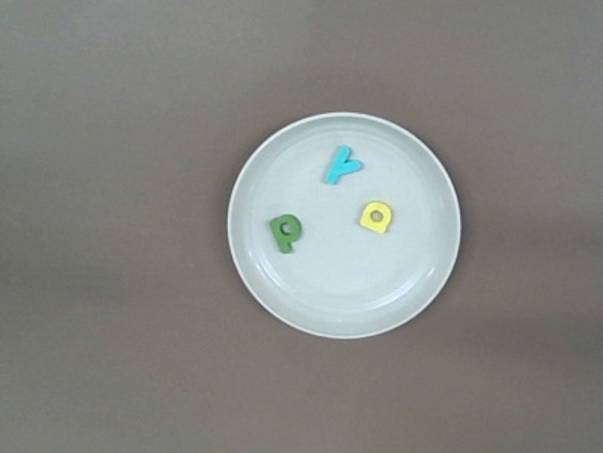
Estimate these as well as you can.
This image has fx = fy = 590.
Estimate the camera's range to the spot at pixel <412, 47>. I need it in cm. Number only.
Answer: 48.5
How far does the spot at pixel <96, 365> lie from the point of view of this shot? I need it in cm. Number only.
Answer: 59.1
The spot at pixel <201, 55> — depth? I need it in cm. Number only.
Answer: 50.8
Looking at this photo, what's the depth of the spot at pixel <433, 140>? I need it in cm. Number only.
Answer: 50.0
